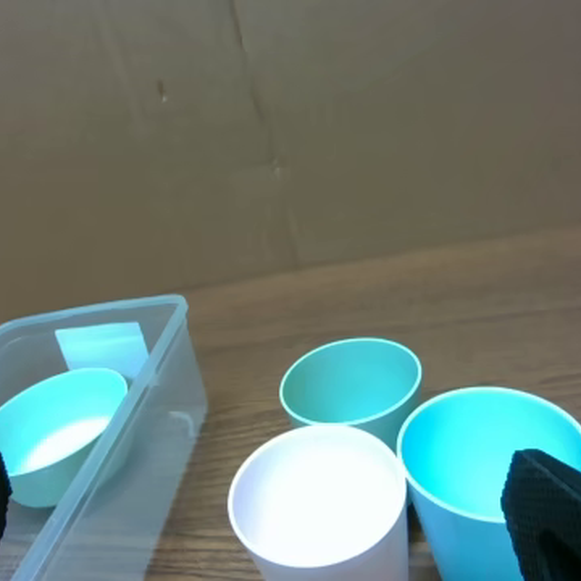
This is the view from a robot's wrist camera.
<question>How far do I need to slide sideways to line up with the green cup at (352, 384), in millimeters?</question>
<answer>Right by 64 mm</answer>
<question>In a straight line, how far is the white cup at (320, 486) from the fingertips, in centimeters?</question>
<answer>15.5 cm</answer>
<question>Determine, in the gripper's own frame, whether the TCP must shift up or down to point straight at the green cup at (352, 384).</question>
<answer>Down</answer>
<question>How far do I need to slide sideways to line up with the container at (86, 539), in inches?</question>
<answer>Left by 3.1 in</answer>
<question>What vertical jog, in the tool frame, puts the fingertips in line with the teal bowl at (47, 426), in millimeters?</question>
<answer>Down by 213 mm</answer>
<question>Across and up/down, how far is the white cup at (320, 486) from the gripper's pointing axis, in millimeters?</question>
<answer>Right by 32 mm and down by 109 mm</answer>
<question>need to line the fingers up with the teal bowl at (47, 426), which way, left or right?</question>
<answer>Left</answer>
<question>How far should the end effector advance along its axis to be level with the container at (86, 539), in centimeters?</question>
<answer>10.4 cm</answer>
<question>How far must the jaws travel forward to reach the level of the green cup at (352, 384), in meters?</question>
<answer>0.201 m</answer>
